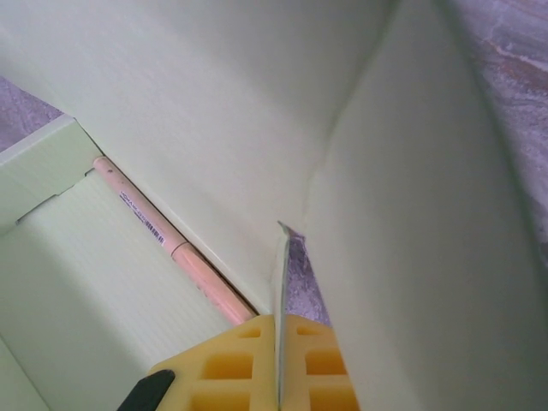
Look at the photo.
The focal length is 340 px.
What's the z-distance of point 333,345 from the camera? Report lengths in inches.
~2.8 in
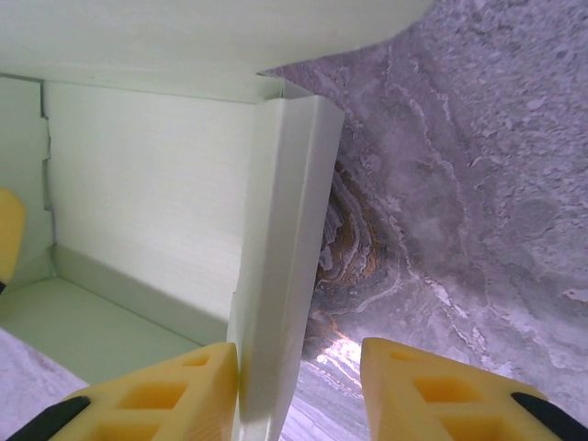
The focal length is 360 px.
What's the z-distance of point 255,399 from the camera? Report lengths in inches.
~3.5 in
